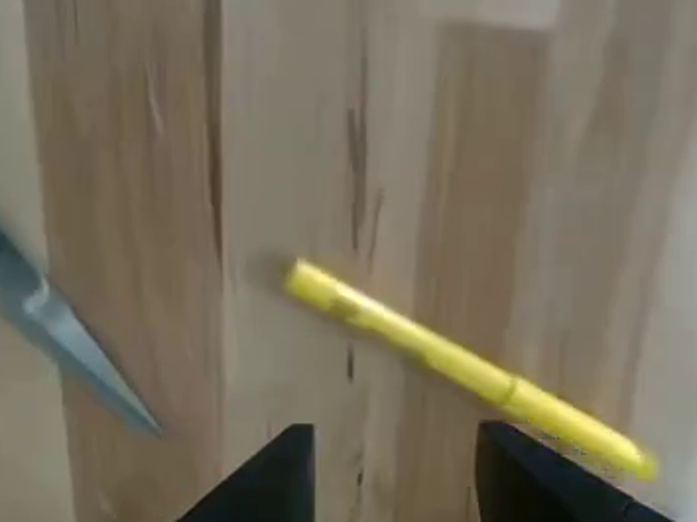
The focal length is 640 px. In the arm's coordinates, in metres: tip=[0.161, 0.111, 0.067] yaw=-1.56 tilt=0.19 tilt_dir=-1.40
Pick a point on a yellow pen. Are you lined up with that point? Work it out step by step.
Yellow pen: at (469, 367)
Going straight down, the gripper lands at: (320, 321)
Error right in the image ≈ 0.043 m
Error up in the image ≈ -0.014 m
Image right, in the arm's axes = (cos(yaw), sin(yaw)) = (cos(-1.56), sin(-1.56)) = (0.011, -1.000)
Image up, in the arm's axes = (-sin(yaw), cos(yaw)) = (1.000, 0.011)
Move = error right × image right + error up × image up = 0.043 × (0.011, -1.000) + (-0.014) × (1.000, 0.011) = (-0.014, -0.043) m
Target = tip + move = (0.161, 0.111) + (-0.014, -0.043) = (0.147, 0.068) m
Length of the move = √((-0.014)² + (-0.043)²) = 0.045 m
Lined up (within 0.02 m)? 0.045 ≥ 0.02, so no
